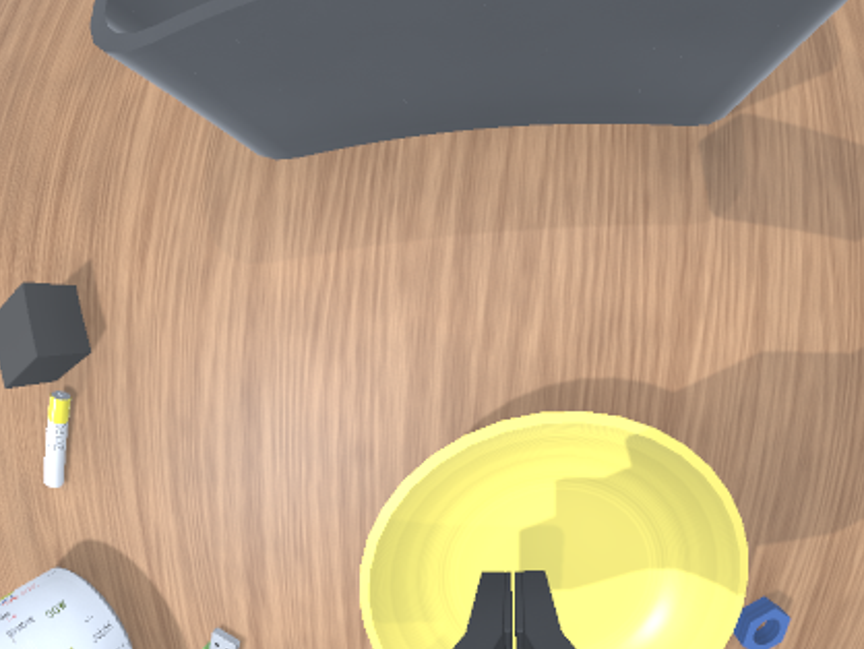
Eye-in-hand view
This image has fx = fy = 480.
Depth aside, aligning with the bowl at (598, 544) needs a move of 3 centimeters to the right and 1 centimeter up.
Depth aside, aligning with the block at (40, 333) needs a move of 18 centimeters to the left and 9 centimeters up.
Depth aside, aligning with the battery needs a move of 20 centimeters to the left and 4 centimeters up.
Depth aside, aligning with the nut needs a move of 10 centimeters to the right and 4 centimeters down.
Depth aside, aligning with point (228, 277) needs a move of 10 centimeters to the left and 10 centimeters up.
